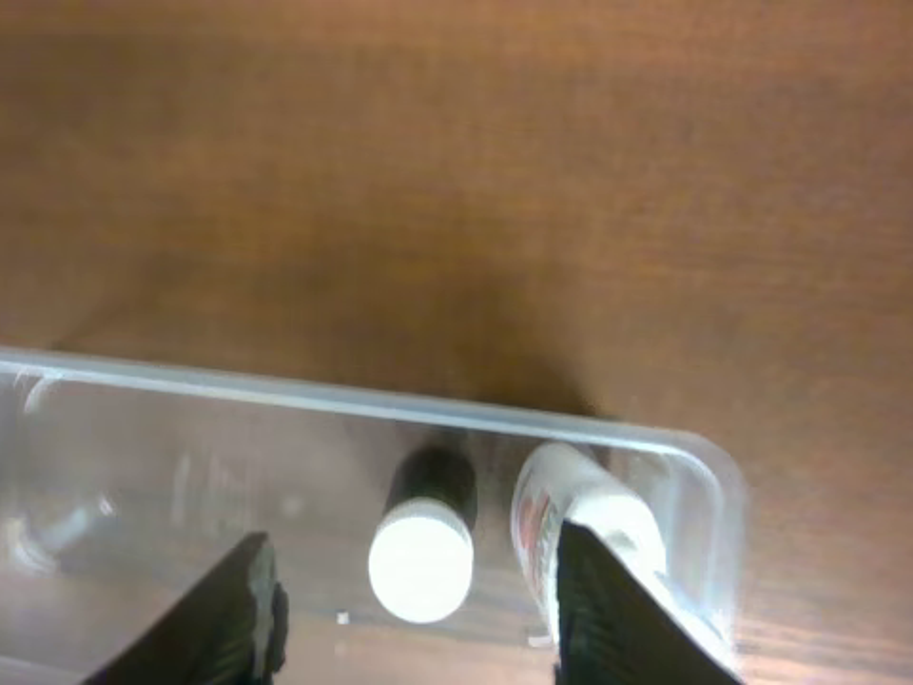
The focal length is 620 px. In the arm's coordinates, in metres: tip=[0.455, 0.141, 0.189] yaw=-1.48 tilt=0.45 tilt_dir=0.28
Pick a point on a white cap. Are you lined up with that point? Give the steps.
White cap: at (423, 539)
Spot straight below the gripper: (430, 420)
Gap right in the image ≈ 0.002 m
Gap up in the image ≈ -0.021 m
Image right, in the arm's axes = (cos(yaw), sin(yaw)) = (cos(-1.48), sin(-1.48)) = (0.091, -0.996)
Image up, in the arm's axes = (-sin(yaw), cos(yaw)) = (0.996, 0.091)
Move = gap right · image right + gap up · image up = 0.002 · (0.091, -0.996) + (-0.021) · (0.996, 0.091) = (-0.021, -0.004) m
Target = tip + move = (0.455, 0.141) + (-0.021, -0.004) = (0.434, 0.137) m
Length of the move = √((-0.021)² + (-0.004)²) = 0.021 m
Lined up (within 0.02 m)? 0.021 ≥ 0.02, so no
